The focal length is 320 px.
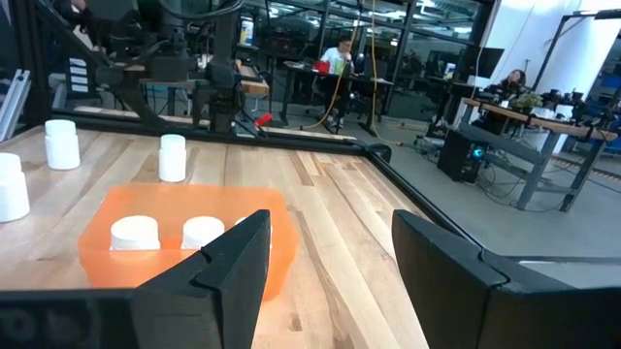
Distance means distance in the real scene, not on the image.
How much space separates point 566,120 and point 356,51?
2.39 meters

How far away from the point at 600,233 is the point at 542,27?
7.358 ft

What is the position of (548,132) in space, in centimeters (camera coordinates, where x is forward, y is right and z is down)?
(287.9, 221.8, -38.3)

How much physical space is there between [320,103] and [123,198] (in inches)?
146.30

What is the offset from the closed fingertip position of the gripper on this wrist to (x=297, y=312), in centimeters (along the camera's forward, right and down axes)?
(19.9, -2.1, 11.7)

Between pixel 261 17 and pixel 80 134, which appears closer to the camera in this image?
pixel 80 134

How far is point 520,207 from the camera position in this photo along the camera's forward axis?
3051mm

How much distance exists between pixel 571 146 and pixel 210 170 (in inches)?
163.38

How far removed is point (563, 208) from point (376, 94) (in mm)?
2485

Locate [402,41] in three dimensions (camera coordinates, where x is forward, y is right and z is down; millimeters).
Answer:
(4122, 1236, -1741)

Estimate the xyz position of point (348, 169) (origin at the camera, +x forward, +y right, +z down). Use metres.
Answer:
(0.722, 0.093, -0.011)

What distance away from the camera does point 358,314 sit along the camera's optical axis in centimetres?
31.8

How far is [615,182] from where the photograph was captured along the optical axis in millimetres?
4208

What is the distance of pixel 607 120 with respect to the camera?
2.79 m

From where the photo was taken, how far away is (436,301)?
0.08 meters

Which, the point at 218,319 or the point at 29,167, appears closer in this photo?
the point at 218,319

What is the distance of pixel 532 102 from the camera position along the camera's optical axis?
3.02 m

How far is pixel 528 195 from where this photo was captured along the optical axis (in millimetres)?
2956

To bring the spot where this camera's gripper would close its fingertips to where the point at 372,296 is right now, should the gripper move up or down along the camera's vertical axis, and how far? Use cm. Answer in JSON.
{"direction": "down", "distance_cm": 11.6}

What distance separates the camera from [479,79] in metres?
3.56

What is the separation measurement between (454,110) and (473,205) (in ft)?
4.13

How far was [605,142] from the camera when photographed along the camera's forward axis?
2.87 metres

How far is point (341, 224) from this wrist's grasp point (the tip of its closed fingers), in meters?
0.38

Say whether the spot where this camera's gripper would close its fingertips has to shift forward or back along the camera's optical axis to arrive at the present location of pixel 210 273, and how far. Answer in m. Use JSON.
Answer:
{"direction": "back", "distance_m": 0.045}

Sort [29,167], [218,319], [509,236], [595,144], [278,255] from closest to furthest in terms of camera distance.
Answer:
[218,319]
[278,255]
[29,167]
[509,236]
[595,144]

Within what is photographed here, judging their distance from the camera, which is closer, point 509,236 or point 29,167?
point 29,167

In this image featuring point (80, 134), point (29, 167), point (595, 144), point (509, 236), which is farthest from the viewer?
point (595, 144)
